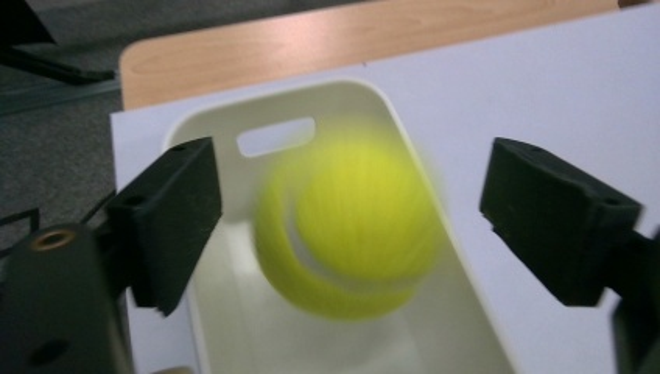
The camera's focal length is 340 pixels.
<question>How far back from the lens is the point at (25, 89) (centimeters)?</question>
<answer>104.5 cm</answer>
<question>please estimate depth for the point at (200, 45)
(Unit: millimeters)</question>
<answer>310 mm</answer>
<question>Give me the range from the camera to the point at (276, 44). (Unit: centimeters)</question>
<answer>31.6 cm</answer>
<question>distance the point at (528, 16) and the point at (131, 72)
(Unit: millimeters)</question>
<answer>404 mm</answer>
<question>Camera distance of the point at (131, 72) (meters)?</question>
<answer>0.293 m</answer>
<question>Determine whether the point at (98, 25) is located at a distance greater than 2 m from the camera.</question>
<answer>No</answer>
